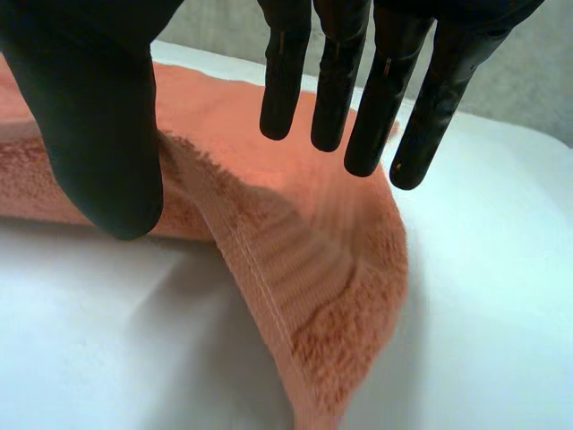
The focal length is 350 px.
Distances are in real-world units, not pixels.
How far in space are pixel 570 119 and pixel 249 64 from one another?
0.561 metres

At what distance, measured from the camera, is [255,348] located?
8.39 inches

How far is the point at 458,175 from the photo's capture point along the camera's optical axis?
0.412m

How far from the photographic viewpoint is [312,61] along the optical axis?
2.128 ft

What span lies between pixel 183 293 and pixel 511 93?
2.068 ft

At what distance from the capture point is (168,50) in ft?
2.113

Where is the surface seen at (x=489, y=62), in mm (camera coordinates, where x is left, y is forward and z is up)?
(-341, 578, 248)

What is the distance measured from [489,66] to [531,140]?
14.3 cm

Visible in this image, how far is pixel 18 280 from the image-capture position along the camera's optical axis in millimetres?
217

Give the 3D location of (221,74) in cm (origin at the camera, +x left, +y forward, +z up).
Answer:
(9.9, 56.5, 22.0)

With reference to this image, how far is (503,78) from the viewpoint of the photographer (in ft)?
1.914

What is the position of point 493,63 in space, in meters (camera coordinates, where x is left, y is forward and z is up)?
(-0.347, 0.577, 0.246)

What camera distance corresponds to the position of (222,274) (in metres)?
0.248

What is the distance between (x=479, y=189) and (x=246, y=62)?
0.469 metres

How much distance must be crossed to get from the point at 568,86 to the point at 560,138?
0.086 metres

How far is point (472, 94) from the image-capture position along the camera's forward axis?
607 mm

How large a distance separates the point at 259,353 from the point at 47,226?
0.177 metres

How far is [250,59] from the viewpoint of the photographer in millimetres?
673
